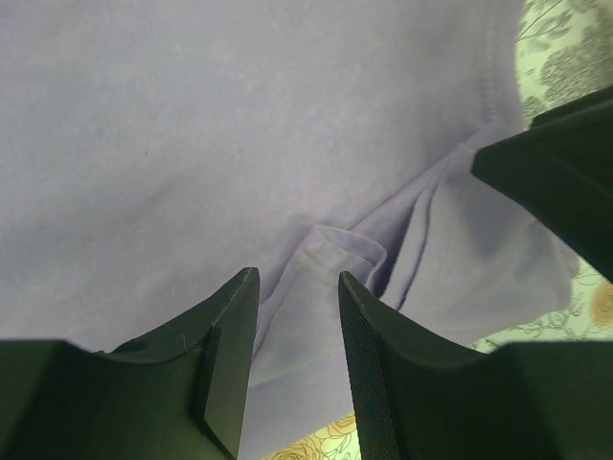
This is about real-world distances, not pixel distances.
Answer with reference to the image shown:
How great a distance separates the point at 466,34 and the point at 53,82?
204 millimetres

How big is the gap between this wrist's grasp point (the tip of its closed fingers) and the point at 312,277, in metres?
0.05

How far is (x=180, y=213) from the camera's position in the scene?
0.17 meters

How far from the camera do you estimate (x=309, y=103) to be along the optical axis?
18.3 centimetres

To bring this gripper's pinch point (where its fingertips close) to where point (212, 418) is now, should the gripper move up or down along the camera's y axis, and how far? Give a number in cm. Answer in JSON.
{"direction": "down", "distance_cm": 1.9}

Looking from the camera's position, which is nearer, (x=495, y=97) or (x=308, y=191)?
(x=308, y=191)

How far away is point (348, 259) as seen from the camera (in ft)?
0.65

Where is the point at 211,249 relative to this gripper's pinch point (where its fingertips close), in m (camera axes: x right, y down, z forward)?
(-0.041, -0.010, 0.032)

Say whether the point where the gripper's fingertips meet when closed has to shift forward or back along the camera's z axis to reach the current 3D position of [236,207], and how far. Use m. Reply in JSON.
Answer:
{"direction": "forward", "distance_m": 0.032}

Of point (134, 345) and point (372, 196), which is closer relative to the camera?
point (134, 345)

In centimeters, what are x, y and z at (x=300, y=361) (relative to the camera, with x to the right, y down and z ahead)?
(0.1, 7.1, 20.7)

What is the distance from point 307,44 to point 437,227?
11.6cm

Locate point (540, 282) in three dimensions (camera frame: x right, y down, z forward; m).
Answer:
(0.157, 0.032, 0.241)

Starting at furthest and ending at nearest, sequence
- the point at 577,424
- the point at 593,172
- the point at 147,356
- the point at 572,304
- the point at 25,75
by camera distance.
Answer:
the point at 572,304 > the point at 25,75 > the point at 593,172 > the point at 147,356 > the point at 577,424

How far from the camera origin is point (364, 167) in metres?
0.20

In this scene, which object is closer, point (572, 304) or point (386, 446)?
point (386, 446)

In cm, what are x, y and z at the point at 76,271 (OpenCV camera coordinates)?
(-9.9, 1.7, 16.5)

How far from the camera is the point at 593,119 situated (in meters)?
0.12

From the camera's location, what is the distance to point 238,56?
0.557 feet

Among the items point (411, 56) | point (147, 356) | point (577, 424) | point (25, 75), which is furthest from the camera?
point (411, 56)

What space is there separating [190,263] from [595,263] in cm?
16.2

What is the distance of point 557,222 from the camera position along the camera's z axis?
0.14 m

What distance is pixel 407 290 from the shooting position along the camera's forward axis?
20.3cm

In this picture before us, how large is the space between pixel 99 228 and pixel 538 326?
0.28 meters

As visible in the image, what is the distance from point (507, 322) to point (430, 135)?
0.13 metres

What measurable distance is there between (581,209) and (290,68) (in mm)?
134

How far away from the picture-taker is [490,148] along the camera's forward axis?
0.16 m
